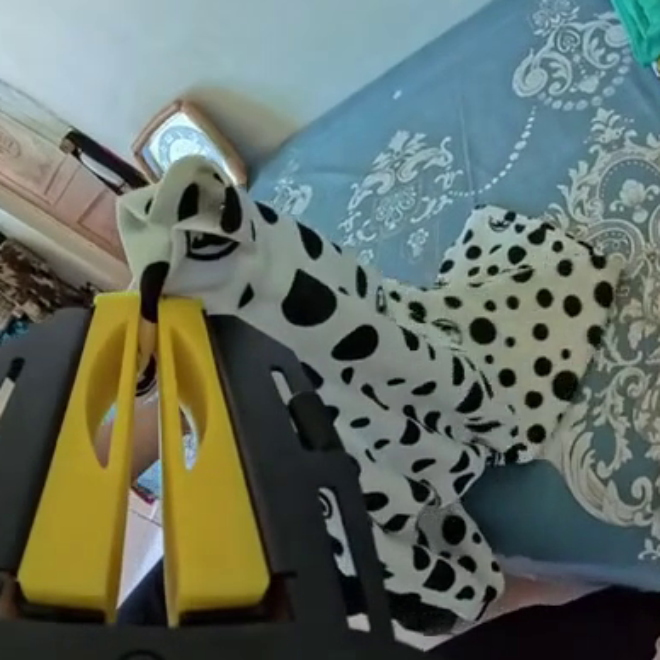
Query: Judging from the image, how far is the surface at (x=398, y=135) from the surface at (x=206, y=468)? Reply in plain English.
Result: Around 84.9 cm, point to point.
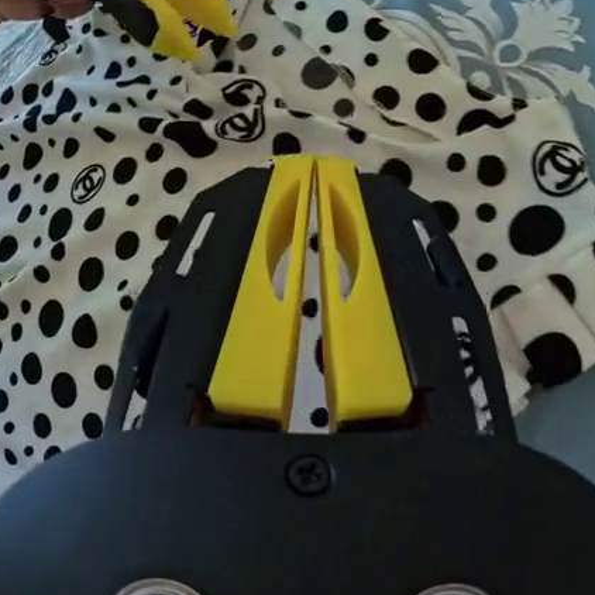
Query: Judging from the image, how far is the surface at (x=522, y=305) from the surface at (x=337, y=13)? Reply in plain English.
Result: Around 20.3 cm, point to point.
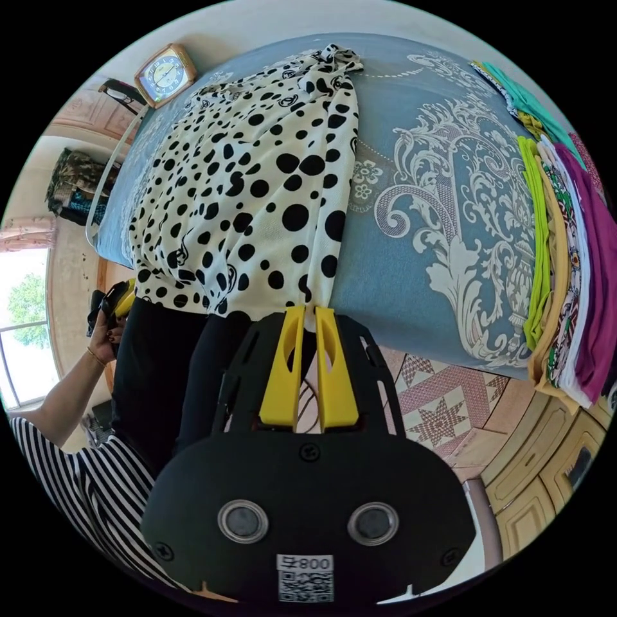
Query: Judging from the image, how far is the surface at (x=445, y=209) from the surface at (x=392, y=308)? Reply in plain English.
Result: Around 11.0 cm, point to point.
